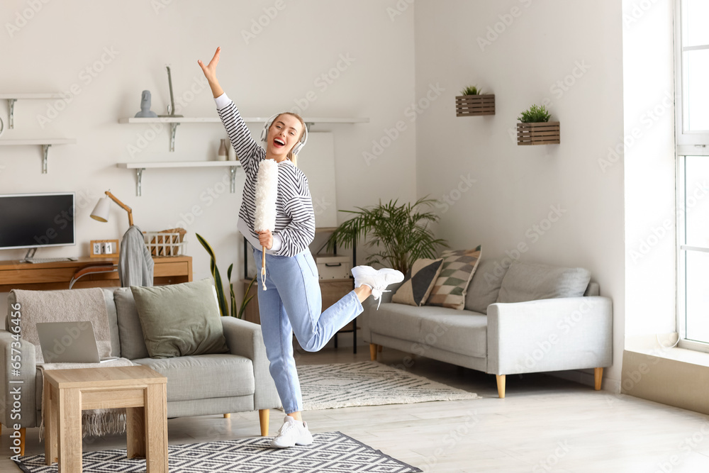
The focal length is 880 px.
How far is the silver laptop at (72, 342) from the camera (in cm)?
390.2
